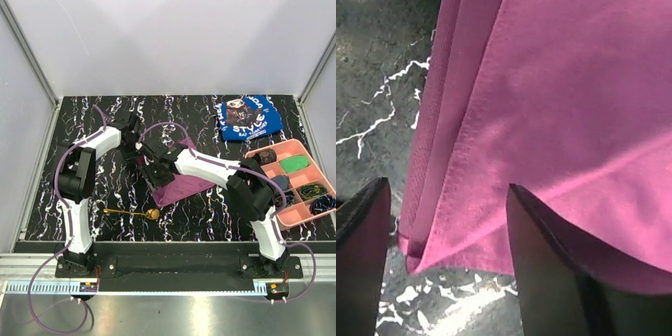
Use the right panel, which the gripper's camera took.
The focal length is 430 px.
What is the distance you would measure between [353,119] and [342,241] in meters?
0.10

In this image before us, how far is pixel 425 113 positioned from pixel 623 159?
0.08 meters

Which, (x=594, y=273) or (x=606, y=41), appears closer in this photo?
(x=594, y=273)

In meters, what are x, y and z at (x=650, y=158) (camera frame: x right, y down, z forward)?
(0.057, -0.004, 0.177)

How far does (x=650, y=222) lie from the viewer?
0.635 feet

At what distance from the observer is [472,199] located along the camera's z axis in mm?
193

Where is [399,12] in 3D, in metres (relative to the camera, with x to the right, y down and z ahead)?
(-0.040, -0.060, 0.158)

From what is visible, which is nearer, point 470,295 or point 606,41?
point 606,41

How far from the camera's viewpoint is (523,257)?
12.0 cm

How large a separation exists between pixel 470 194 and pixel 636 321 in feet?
0.47

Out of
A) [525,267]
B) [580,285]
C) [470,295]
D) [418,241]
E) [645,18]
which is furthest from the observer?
[470,295]

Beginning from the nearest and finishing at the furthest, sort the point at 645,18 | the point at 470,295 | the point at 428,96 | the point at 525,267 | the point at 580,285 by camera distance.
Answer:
the point at 580,285 → the point at 525,267 → the point at 645,18 → the point at 428,96 → the point at 470,295

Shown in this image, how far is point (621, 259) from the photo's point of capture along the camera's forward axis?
8.8 cm

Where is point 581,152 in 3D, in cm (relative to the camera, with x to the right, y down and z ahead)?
(3.1, -0.6, 17.9)

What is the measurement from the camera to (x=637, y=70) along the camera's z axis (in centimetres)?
16.0

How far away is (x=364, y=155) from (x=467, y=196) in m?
0.05

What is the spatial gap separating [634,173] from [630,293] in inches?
5.31

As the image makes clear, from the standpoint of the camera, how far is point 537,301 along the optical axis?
0.10 metres

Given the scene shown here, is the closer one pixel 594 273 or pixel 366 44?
pixel 594 273

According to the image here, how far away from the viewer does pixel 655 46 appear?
0.509 ft

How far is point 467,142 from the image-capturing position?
0.595ft

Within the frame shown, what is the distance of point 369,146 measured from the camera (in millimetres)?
189

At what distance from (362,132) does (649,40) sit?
0.399 ft
